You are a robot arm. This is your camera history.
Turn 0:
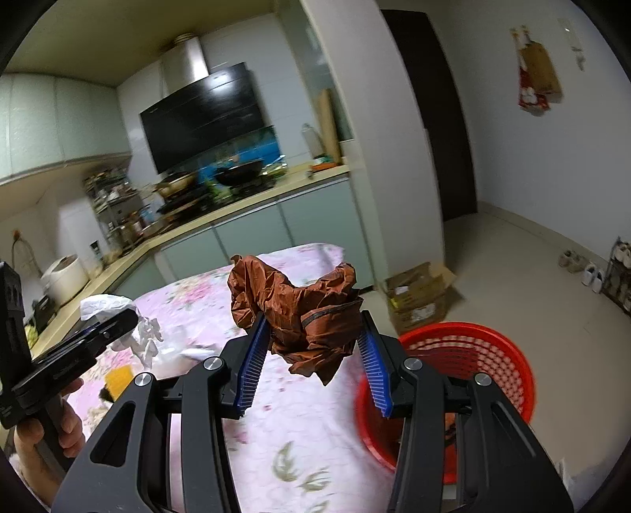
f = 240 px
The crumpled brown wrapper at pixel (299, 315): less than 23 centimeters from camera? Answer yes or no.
Yes.
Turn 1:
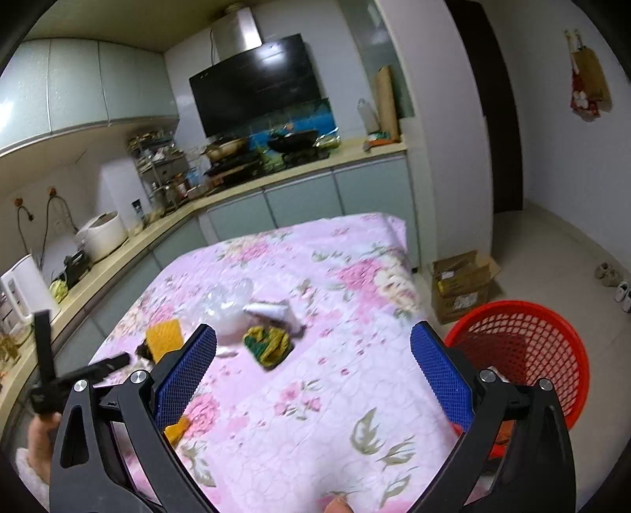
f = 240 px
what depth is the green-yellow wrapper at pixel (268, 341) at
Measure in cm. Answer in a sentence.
I'd estimate 27 centimeters.
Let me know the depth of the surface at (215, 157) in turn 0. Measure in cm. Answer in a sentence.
I'd estimate 153 centimeters.
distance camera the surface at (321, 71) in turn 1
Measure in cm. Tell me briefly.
Estimated at 129 centimeters.
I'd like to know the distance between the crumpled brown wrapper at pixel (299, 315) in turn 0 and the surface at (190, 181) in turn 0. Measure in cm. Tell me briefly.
Somewhere around 149 centimeters.
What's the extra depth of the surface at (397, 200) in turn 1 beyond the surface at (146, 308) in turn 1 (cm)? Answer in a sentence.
That's about 70 centimeters.
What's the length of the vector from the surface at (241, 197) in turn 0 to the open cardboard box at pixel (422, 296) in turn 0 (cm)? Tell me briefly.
Roughly 105 centimeters.
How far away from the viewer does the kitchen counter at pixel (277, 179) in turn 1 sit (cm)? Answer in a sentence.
I'd estimate 117 centimeters.
